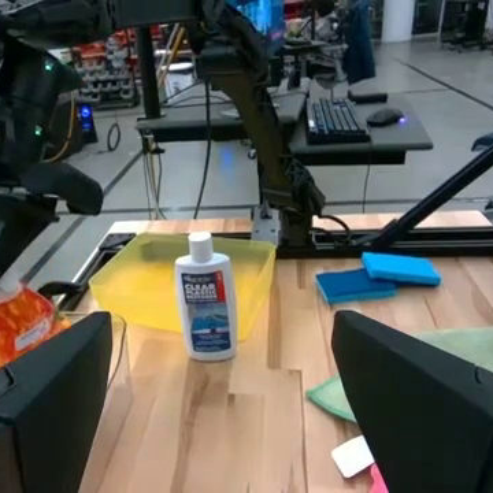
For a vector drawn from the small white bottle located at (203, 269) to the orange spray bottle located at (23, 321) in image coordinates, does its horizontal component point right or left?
Left
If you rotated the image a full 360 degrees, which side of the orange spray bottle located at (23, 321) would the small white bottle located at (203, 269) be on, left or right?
Right
